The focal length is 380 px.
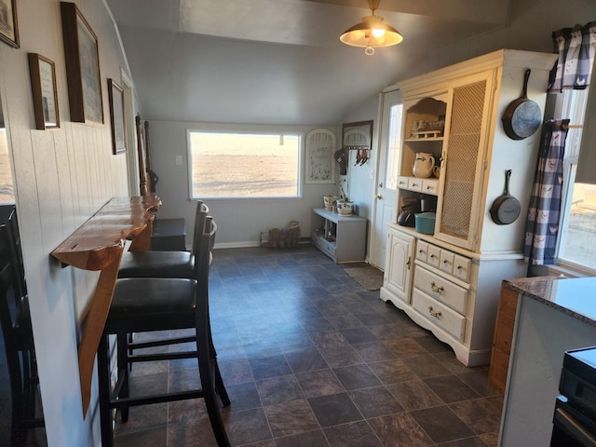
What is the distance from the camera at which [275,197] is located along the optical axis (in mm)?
5523

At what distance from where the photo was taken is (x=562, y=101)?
231 centimetres

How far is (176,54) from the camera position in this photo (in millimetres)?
3268

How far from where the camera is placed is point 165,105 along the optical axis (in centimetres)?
450

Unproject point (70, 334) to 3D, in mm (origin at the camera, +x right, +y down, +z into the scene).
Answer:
(-751, 367, 1243)

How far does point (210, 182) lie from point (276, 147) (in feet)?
3.48

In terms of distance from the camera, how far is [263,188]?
18.1ft

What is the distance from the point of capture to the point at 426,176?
3.06 m

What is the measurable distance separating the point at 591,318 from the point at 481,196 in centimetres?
125

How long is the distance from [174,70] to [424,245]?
9.09ft

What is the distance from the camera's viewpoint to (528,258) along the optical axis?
2480 millimetres

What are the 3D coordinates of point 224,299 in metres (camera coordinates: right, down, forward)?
(-0.69, 0.72, 3.56)

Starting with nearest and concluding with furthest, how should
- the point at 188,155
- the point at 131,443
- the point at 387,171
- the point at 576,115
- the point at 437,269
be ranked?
1. the point at 131,443
2. the point at 576,115
3. the point at 437,269
4. the point at 387,171
5. the point at 188,155

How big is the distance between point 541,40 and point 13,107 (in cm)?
286

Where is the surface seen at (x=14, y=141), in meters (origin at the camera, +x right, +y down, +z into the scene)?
(-0.62, -0.18, 0.82)

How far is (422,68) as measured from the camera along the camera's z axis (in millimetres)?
3611

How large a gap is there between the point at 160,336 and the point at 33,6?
241 centimetres

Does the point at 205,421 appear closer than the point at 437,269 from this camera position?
Yes

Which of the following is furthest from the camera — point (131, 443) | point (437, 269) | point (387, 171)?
point (387, 171)

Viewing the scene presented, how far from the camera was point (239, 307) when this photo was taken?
11.1 feet

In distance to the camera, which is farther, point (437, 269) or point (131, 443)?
point (437, 269)

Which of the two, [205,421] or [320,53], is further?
[320,53]

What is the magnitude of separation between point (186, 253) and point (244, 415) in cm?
97
